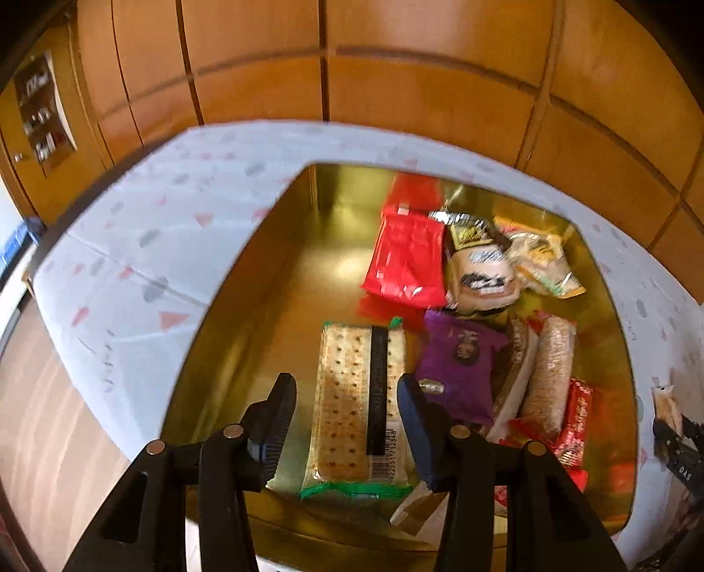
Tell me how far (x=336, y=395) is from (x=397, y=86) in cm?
48.9

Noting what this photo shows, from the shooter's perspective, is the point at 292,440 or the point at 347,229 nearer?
the point at 292,440

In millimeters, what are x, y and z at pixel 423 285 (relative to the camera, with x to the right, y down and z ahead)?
(53, -15, 182)

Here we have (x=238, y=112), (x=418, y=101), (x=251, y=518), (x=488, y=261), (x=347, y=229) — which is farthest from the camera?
(x=238, y=112)

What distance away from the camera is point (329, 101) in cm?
41.5

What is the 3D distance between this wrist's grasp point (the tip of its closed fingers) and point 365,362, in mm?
21

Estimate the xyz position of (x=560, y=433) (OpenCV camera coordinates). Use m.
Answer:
(0.140, 0.083, 0.122)

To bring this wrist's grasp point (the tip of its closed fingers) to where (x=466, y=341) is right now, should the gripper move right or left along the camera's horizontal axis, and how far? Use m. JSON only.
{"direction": "right", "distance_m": 0.069}

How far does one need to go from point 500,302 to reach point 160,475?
0.201 meters

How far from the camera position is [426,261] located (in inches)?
7.58

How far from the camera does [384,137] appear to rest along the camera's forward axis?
382 millimetres

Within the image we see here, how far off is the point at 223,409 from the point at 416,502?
128mm

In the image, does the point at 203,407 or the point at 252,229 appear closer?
the point at 203,407

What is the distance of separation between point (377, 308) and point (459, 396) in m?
0.090

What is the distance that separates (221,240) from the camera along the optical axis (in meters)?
0.249

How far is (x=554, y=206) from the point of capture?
0.305 m

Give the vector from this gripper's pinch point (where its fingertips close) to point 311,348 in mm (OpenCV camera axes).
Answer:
(-24, -7, 50)

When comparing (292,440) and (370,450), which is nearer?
(370,450)

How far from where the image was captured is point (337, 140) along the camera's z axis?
37.3 centimetres

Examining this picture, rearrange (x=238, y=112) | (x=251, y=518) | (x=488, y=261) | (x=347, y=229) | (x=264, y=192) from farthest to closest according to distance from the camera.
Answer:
(x=238, y=112)
(x=264, y=192)
(x=347, y=229)
(x=488, y=261)
(x=251, y=518)

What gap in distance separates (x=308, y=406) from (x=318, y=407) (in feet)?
0.087

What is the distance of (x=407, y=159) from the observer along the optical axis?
332 mm

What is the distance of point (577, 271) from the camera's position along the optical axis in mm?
189

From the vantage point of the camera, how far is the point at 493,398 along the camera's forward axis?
138 millimetres

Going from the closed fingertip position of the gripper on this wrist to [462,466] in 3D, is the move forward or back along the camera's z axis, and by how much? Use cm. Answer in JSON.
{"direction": "back", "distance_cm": 7.1}

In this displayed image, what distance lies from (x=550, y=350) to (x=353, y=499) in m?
0.164

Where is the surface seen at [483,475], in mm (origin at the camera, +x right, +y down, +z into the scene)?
(36, 44, 54)
